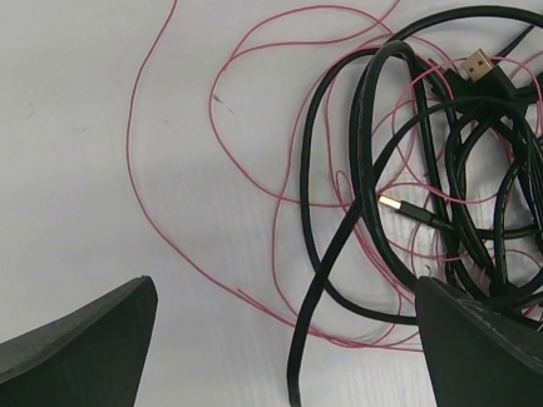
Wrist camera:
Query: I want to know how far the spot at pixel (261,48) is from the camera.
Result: about 11.5 in
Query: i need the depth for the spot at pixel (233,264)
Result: about 11.4 in
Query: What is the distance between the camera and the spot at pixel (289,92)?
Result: about 11.4 in
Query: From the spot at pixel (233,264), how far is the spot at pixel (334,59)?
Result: about 5.2 in
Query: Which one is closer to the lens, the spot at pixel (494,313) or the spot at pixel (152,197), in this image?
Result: the spot at pixel (494,313)
